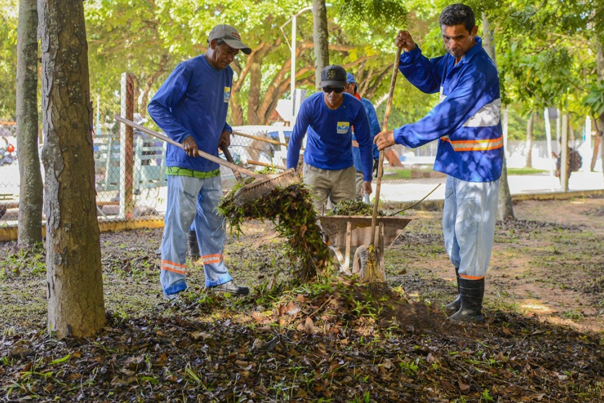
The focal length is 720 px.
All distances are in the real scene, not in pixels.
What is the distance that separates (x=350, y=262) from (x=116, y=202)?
265 inches

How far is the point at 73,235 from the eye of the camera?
3.82 meters

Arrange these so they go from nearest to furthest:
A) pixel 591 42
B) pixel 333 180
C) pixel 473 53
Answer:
1. pixel 473 53
2. pixel 333 180
3. pixel 591 42

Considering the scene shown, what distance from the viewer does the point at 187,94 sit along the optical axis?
5.59 m

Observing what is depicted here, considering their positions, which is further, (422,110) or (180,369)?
(422,110)

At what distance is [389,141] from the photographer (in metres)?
5.14

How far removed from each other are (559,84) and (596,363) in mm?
10176

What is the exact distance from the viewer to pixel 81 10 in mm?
3817

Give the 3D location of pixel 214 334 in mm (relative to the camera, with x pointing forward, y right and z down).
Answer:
(4049, -488, 746)

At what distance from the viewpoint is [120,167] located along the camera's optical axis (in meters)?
10.8

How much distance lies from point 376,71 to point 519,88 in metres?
12.7

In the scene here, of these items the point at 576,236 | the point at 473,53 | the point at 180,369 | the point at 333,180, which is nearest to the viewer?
the point at 180,369

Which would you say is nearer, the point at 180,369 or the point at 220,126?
the point at 180,369

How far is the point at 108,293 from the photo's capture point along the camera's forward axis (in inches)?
239

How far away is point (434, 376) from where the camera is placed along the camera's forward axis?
387 centimetres

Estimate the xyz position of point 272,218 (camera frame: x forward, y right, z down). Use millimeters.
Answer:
(5466, -226, 127)

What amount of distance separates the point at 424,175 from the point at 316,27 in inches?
436

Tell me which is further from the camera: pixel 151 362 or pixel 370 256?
pixel 370 256

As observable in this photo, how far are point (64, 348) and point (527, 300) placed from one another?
4435mm

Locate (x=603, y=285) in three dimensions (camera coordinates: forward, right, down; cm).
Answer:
(733, 311, 86)

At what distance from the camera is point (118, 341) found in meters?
3.84

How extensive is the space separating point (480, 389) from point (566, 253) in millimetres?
6337

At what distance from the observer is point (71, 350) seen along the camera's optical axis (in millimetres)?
3723
